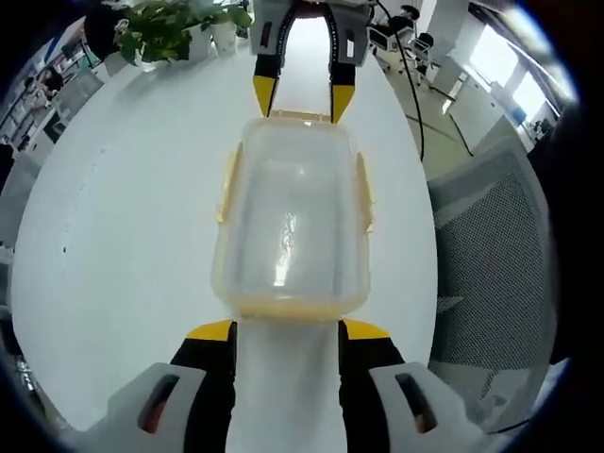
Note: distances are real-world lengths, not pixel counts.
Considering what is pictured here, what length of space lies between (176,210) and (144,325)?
0.144 metres

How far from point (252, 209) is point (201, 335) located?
0.150 m

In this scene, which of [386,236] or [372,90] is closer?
[386,236]

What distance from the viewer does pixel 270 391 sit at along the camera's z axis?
5.92 inches

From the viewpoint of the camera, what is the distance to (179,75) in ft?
1.120

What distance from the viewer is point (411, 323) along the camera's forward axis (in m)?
0.184

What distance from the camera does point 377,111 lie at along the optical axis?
0.312m

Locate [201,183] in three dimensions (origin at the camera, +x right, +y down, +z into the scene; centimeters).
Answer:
(-11.9, -5.6, 22.7)

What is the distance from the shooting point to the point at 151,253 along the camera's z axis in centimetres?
19.0

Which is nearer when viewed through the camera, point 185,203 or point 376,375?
point 376,375

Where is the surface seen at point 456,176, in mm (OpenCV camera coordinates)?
(238, -77, 219)

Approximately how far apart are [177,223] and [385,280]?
0.810ft

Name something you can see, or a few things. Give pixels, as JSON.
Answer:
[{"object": "white table", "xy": [123, 217]}, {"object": "side latches", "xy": [226, 184]}]

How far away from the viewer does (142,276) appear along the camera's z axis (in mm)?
179

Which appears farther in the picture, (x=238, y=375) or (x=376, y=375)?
(x=238, y=375)

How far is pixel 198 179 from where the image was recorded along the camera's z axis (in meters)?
0.228

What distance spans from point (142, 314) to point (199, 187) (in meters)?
0.172

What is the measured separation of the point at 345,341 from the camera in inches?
3.25
